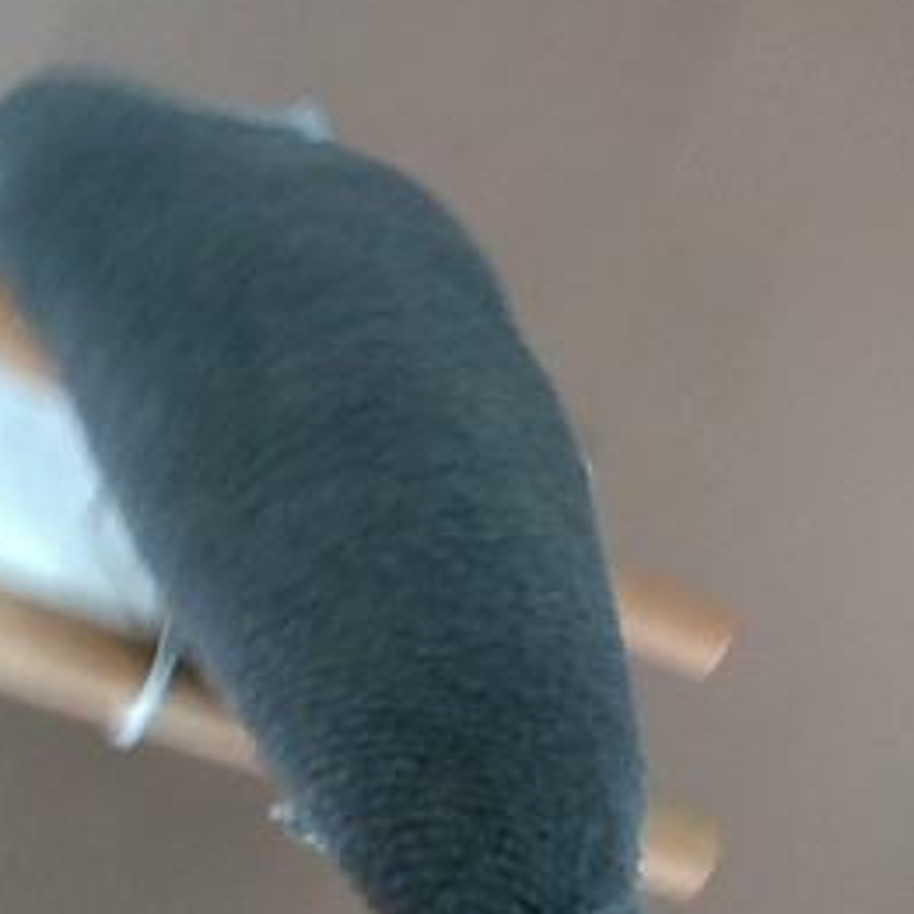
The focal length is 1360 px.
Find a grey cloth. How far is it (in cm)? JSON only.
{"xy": [330, 439], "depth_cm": 14.5}
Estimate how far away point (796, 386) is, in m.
0.42
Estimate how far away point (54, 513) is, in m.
0.33
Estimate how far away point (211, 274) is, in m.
0.16
